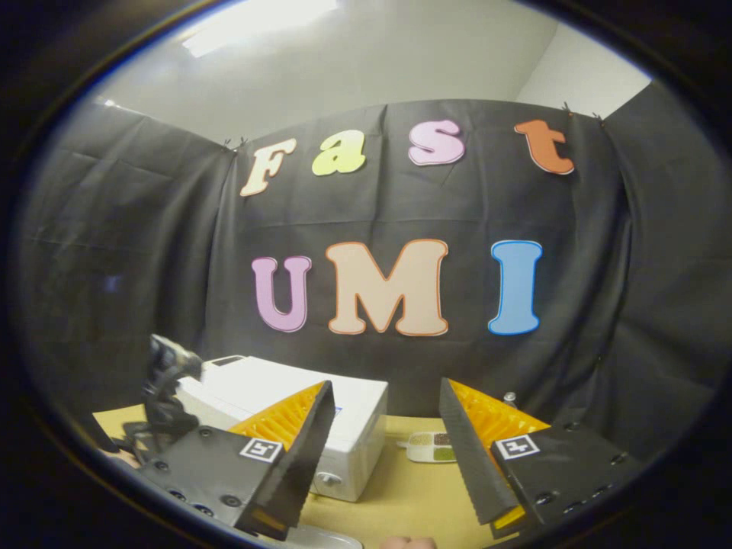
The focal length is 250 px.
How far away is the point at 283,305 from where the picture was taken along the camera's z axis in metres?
0.811

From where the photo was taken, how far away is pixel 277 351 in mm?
816

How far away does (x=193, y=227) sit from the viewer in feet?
2.985

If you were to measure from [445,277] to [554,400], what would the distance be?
60.6cm

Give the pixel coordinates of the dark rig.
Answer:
[165, 389]

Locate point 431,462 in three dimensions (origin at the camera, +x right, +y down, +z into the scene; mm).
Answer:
(142, 510, 404)

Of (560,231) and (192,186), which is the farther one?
(192,186)

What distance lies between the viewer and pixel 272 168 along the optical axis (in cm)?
87.1

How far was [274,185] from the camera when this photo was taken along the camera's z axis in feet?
2.813

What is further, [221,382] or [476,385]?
[476,385]

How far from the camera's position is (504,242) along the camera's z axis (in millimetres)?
590

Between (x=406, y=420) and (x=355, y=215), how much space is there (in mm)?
749

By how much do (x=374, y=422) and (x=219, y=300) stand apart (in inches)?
33.68

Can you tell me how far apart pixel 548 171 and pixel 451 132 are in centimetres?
34.9

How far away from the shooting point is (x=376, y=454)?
0.410 meters

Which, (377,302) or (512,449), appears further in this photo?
(377,302)

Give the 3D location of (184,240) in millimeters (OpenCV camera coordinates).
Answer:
(-844, -180, 893)

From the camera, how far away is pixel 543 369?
1.753 feet
